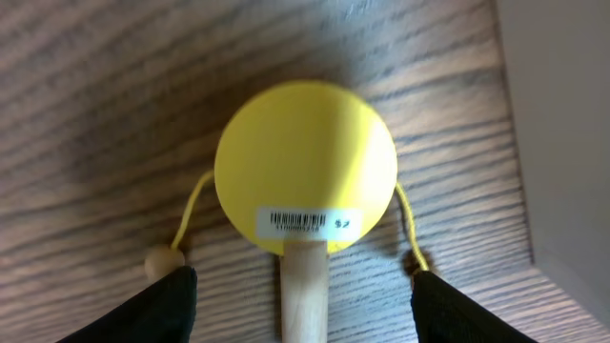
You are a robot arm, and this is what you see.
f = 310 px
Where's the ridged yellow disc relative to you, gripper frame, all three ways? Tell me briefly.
You'd move 0.1 cm right, 4.1 cm up and 0.5 cm forward.
